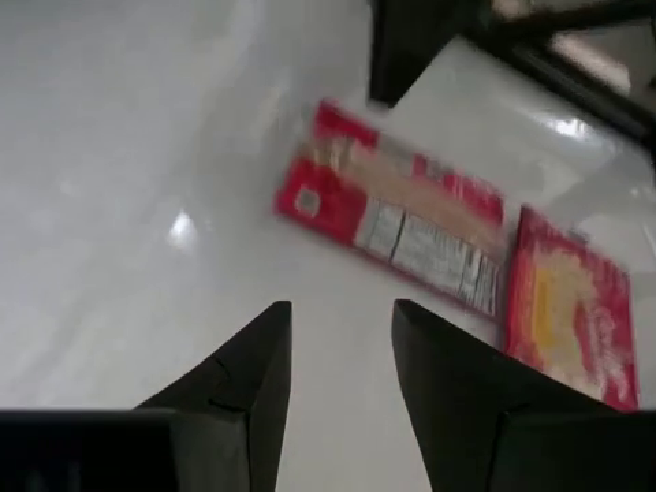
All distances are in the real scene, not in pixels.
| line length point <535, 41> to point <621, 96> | 14.9 centimeters |
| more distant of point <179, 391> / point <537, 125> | point <537, 125> |
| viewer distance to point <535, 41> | 44.3 centimeters |
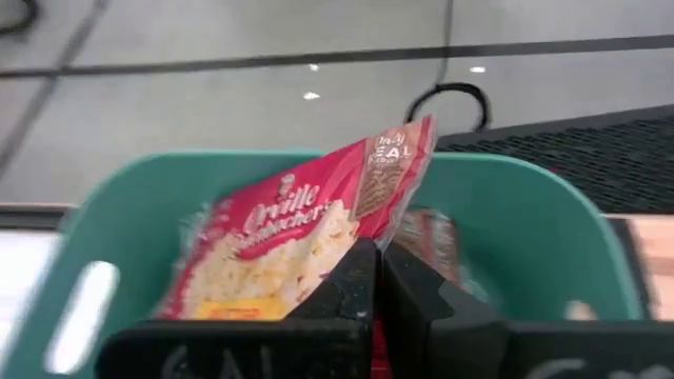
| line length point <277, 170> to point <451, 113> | 121.9 centimeters |
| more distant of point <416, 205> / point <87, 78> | point <87, 78> |
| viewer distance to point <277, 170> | 20.1 centimeters |
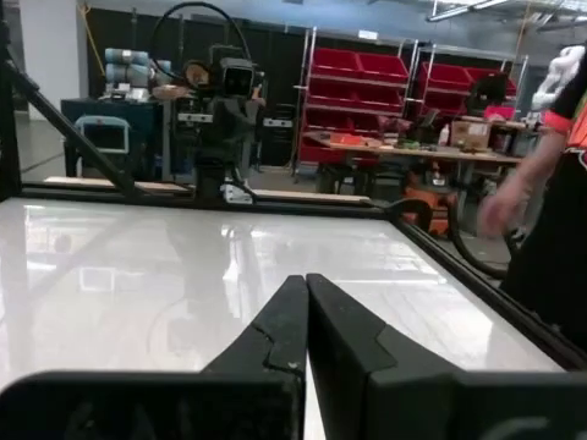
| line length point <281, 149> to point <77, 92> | 238.1 centimeters |
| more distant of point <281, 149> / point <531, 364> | point <281, 149> |
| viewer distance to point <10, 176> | 65.9 centimeters |
